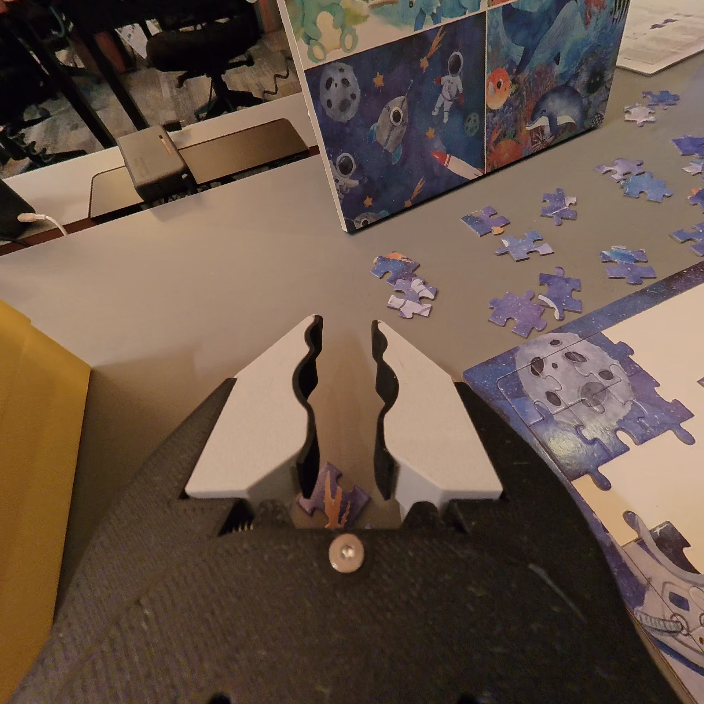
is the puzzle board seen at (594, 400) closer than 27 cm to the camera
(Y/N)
Y
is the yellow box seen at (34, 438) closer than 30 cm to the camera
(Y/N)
Y
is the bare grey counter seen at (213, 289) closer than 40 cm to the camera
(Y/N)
Y
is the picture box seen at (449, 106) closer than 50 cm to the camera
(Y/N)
Y
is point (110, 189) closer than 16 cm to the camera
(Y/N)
N
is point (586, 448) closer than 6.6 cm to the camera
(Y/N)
N
